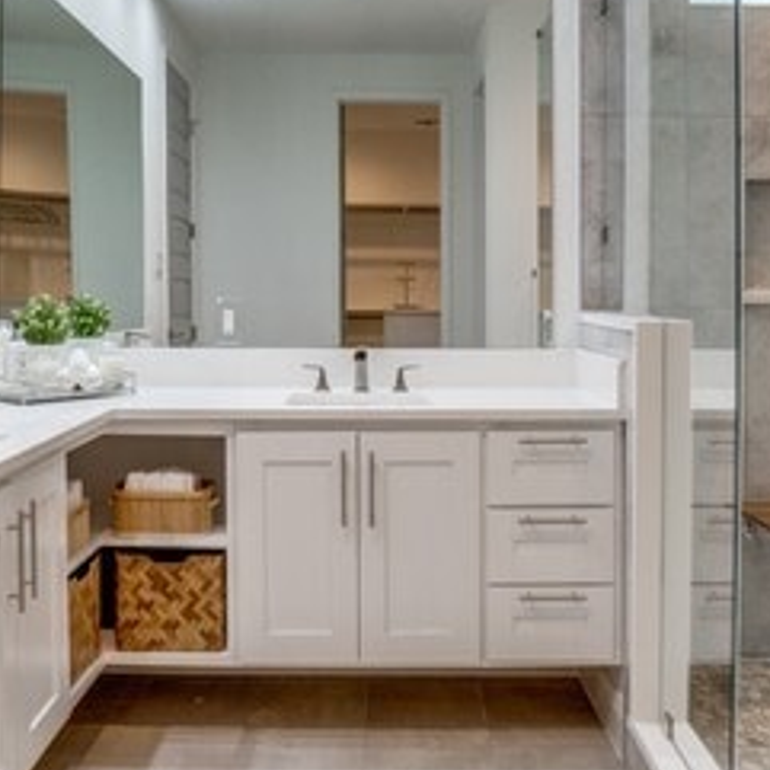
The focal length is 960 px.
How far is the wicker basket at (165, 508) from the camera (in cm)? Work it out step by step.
Endpoints: (112, 515), (218, 507)
True size ≈ 30.4 cm
Size in the image = sqrt((218 - 112)^2 + (515 - 507)^2) = 106 px
Depth = focal length * true size / size in the image = 960 * 30.4 / 106 = 275.3 cm
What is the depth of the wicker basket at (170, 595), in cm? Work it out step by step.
Endpoints: (113, 603), (227, 603)
True size ≈ 32.1 cm
Size in the image = 227 - 113 = 114 px
Depth = focal length * true size / size in the image = 960 * 32.1 / 114 = 270.3 cm
